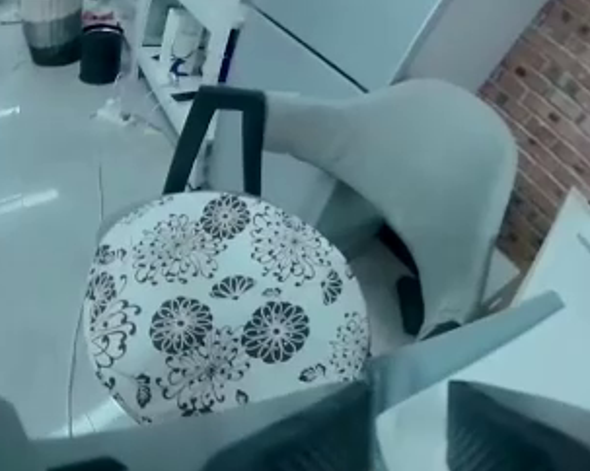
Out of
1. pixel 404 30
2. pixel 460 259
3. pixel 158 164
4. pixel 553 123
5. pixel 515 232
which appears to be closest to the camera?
pixel 460 259

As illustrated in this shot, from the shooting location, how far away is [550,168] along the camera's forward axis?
2.329 ft

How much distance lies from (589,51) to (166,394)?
4.155ft

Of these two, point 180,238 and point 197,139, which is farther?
point 197,139

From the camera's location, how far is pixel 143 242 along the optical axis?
444 mm

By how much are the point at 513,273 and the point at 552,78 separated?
28.77 inches

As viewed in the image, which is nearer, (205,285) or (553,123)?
(205,285)

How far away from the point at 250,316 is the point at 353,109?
39.6 centimetres

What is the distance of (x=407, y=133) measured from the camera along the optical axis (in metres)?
0.476

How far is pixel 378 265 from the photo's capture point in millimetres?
1229

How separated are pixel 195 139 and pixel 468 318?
0.502 metres

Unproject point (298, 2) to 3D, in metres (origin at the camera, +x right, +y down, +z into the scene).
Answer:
(-0.031, -0.527, 0.596)

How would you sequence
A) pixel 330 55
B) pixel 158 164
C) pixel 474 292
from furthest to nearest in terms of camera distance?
pixel 158 164, pixel 330 55, pixel 474 292

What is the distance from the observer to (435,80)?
445mm

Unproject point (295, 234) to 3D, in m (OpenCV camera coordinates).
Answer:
(-0.001, -0.002, 0.541)

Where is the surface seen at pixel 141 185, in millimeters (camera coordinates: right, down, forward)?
(-623, -191, 1217)

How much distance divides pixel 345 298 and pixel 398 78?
42.0 centimetres

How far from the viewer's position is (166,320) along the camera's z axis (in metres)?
0.381

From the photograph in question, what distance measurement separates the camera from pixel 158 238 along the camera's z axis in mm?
455

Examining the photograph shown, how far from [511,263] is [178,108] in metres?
1.474

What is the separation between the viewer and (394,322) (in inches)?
41.03

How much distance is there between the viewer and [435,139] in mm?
441

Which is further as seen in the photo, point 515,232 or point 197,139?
point 515,232
